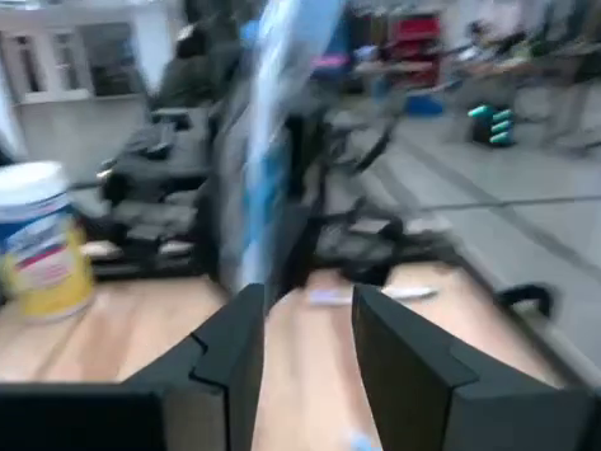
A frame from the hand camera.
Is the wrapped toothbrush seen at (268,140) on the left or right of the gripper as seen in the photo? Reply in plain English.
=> Looks like left.
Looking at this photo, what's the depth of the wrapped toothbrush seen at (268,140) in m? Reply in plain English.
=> 0.237 m, roughly.
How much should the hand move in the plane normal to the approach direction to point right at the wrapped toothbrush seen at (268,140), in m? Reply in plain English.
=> It's 0.011 m to the left and 0.020 m up in the gripper's frame.
